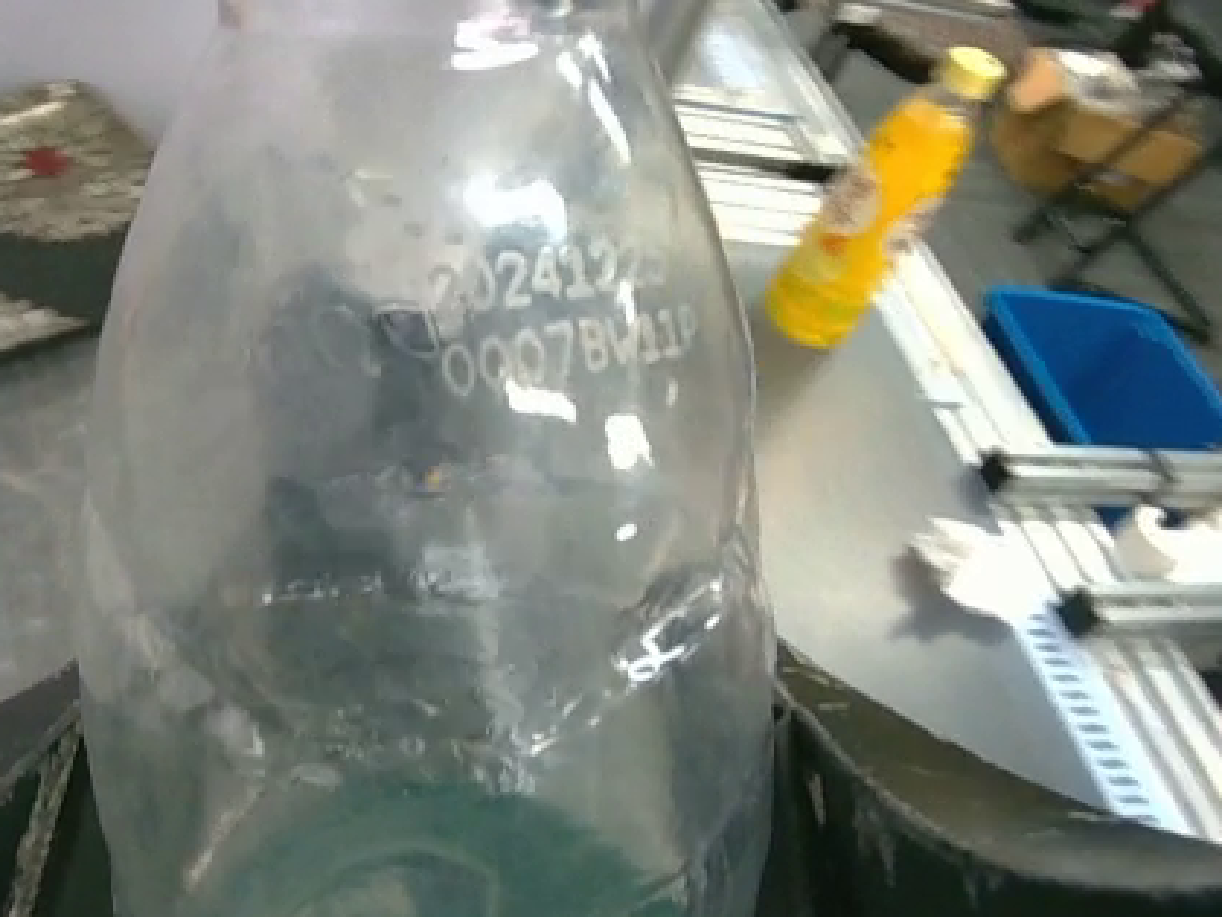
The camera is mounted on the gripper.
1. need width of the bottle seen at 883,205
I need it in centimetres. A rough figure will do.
It's about 6 cm across.
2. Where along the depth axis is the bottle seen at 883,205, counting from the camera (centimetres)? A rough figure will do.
Looks like 74 cm.
